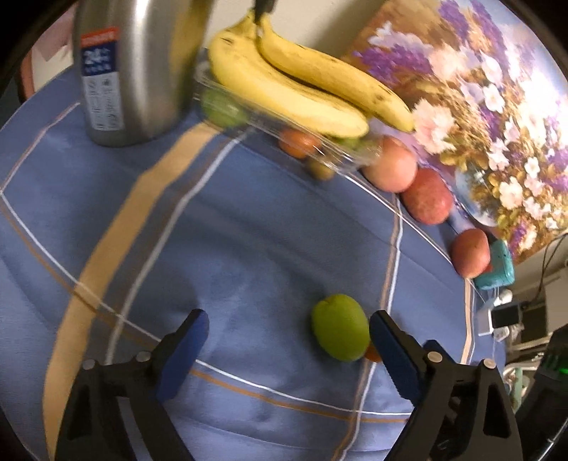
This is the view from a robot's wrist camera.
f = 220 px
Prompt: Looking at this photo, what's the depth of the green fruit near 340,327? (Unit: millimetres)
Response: 132 mm

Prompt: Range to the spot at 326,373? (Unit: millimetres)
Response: 146 mm

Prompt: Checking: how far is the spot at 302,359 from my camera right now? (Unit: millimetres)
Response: 144 mm

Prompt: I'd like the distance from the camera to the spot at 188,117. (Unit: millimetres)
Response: 177 mm

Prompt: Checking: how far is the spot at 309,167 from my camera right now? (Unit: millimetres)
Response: 199 mm

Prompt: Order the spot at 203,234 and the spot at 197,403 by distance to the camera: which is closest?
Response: the spot at 197,403

